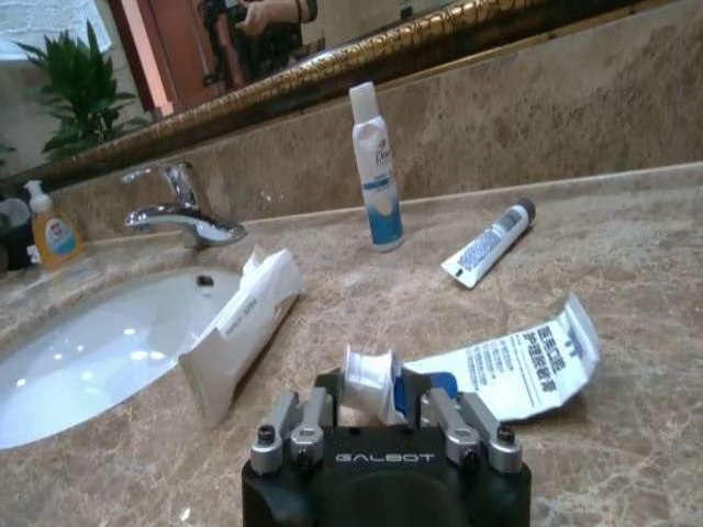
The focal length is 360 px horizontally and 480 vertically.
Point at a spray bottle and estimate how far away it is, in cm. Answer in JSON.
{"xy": [375, 171], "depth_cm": 38.7}
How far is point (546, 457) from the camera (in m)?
0.174
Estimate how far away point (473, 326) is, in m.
0.266
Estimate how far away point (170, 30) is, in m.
2.092
